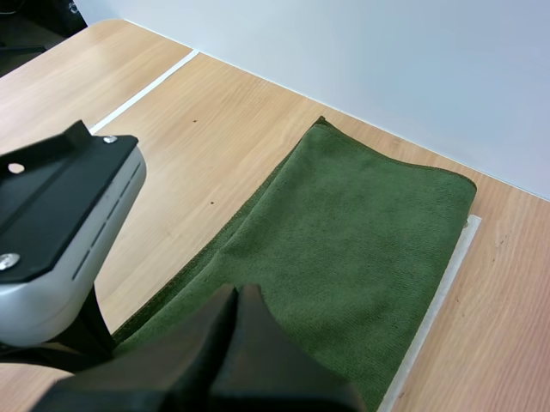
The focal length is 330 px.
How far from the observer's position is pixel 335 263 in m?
0.306

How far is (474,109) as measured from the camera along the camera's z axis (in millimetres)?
317

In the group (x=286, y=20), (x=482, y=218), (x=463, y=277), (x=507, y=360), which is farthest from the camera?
(x=286, y=20)

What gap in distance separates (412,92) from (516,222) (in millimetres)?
168

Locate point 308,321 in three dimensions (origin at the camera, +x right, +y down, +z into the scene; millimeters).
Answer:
(25, 95, 280)

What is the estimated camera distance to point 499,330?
0.911 feet

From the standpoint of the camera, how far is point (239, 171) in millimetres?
383

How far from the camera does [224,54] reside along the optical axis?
0.485m

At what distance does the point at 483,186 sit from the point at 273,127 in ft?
0.809

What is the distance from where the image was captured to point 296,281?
0.983 feet

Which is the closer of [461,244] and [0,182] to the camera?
[0,182]

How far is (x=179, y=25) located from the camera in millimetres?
499

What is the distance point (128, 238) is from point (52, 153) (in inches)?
7.61

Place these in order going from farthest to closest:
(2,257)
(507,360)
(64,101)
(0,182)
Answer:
(64,101) → (507,360) → (0,182) → (2,257)

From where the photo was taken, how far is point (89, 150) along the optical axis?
6.66 inches

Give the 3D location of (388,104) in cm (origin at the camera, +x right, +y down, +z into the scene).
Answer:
(12.4, -11.9, 37.6)

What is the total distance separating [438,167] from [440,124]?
4.9 cm

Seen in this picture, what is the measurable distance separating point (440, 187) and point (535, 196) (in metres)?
0.099

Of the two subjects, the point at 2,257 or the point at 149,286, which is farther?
the point at 149,286

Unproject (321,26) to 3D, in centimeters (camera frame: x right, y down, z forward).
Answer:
(4.5, -19.4, 35.0)

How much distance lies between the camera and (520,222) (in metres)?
0.329

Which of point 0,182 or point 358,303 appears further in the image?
point 358,303

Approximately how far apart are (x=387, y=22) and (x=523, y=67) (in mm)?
120
